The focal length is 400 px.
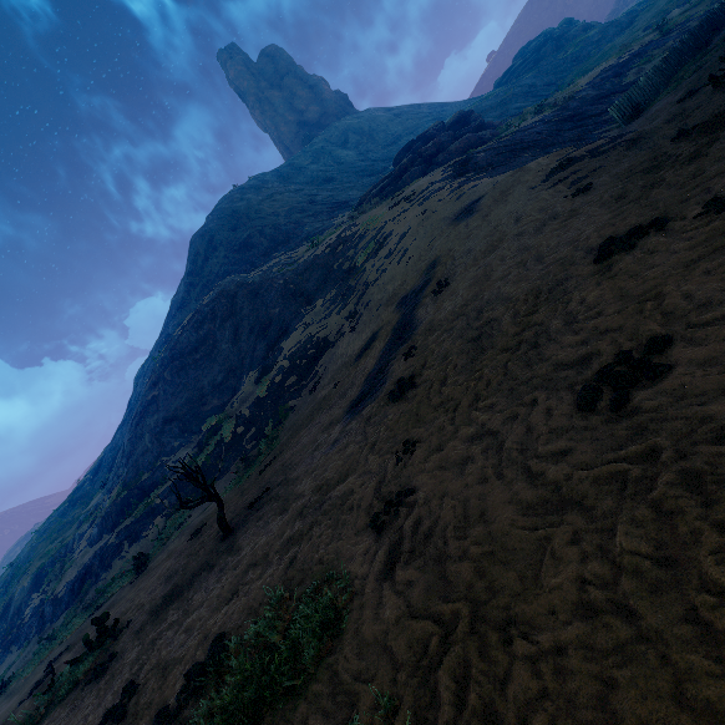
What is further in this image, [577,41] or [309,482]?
[577,41]

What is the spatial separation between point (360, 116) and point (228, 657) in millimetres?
84824

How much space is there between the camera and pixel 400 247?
53.4 ft

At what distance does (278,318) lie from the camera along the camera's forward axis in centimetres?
2356

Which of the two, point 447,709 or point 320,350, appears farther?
point 320,350

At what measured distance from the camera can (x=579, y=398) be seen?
295 cm

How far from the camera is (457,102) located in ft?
238

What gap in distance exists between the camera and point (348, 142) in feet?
217

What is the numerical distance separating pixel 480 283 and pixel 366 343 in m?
5.01

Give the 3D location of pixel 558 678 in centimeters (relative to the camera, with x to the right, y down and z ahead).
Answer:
(79, 127, 164)

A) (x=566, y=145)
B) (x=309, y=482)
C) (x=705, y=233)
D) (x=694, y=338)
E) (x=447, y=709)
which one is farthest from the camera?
(x=566, y=145)

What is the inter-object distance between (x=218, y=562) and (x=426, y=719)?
629 cm

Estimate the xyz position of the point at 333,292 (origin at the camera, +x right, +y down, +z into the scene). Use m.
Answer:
(-1.55, -3.70, 20.69)

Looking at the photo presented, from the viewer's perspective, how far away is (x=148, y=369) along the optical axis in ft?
140

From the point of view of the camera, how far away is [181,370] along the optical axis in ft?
92.8

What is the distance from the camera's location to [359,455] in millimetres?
6091

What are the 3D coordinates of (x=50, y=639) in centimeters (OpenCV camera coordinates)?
(-1421, 1258, 1819)

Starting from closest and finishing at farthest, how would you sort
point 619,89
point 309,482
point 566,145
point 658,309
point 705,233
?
1. point 658,309
2. point 705,233
3. point 309,482
4. point 566,145
5. point 619,89

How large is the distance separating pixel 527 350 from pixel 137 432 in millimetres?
30075

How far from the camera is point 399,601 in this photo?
106 inches

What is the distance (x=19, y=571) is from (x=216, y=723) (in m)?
46.1

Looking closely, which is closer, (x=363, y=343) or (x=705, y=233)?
(x=705, y=233)

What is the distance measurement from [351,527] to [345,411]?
17.1 ft
